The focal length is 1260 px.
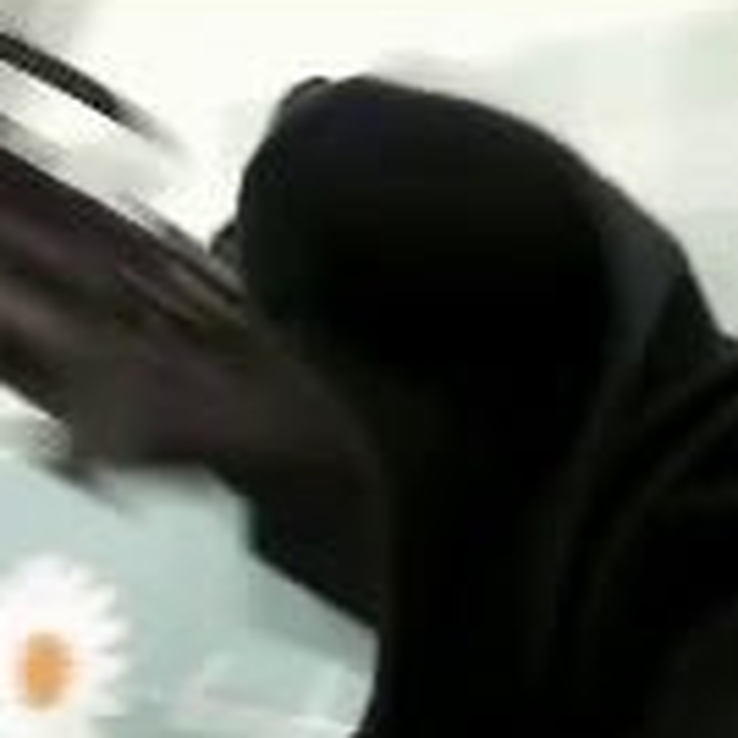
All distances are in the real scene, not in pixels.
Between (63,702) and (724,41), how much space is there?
0.429 metres

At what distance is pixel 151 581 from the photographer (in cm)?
60.8

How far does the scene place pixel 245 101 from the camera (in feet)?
2.112

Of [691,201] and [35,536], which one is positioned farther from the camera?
[35,536]

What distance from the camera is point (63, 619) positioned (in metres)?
0.638

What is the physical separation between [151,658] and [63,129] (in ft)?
1.006

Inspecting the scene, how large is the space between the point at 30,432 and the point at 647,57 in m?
0.374

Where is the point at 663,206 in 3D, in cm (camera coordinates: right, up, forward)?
(11.2, 6.1, 49.1)

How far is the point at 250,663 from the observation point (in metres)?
0.559

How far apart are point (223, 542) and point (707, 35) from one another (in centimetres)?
29.9

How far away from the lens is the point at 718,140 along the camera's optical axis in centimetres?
48.3

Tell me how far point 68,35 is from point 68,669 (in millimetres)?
357

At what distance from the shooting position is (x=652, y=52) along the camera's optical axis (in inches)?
20.08

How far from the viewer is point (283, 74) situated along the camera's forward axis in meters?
0.631

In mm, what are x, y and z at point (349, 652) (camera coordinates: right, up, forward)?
(-8, -121, 528)

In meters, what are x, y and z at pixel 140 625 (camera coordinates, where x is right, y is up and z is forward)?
(-0.111, -0.124, 0.605)

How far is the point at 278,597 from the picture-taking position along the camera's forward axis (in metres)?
0.559

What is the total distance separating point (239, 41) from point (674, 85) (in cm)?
24.5

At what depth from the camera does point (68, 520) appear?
65.3cm
